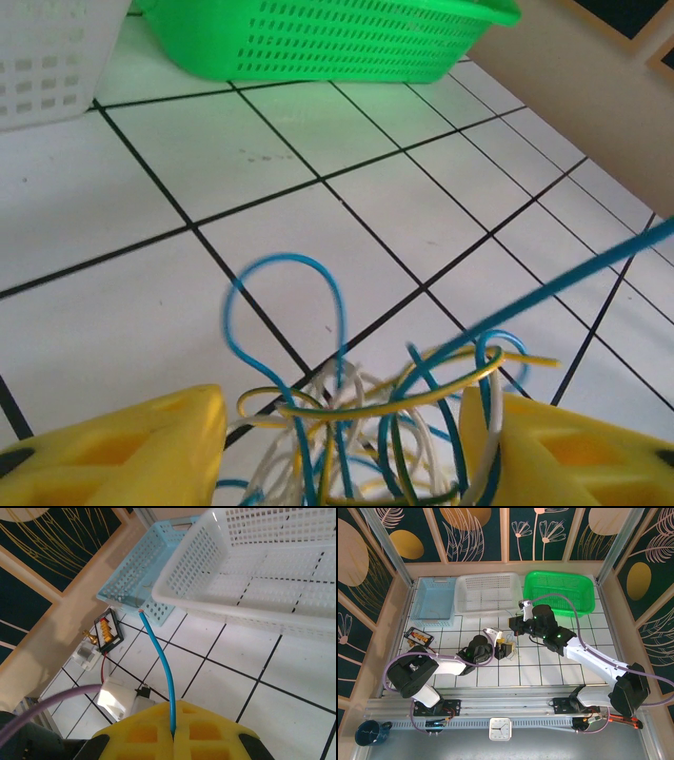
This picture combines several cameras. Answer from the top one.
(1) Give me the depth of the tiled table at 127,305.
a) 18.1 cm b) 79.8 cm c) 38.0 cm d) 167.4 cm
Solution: a
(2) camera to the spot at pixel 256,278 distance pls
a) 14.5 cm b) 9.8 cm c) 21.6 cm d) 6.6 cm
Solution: c
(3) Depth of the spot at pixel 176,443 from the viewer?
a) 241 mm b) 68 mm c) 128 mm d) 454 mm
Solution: b
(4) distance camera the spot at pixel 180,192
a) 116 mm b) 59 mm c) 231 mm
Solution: c
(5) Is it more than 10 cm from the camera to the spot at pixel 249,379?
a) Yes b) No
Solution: a
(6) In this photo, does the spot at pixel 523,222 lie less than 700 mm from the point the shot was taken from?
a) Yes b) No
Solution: a
